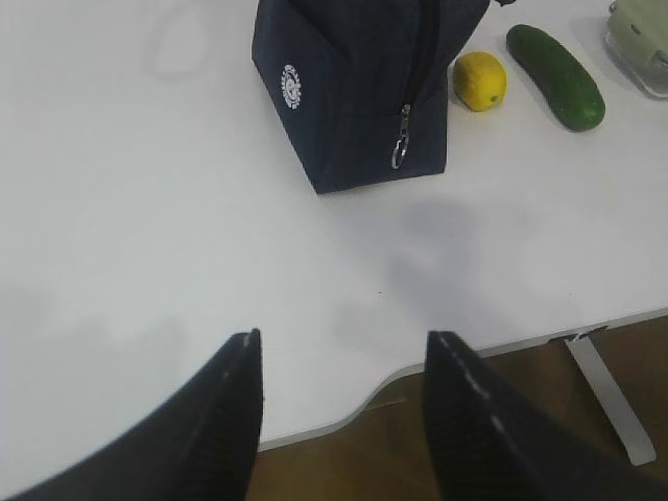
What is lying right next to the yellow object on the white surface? A dark green, cucumber-like object is lying next to it.
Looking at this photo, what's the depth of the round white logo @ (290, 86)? approx. 40.1 cm
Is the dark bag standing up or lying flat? The dark bag is standing up on the white surface.
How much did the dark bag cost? I can't tell from the photo how much the bag cost.
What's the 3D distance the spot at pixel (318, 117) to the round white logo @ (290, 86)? approx. 4.9 cm
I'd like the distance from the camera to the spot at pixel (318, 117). approx. 37.0 cm
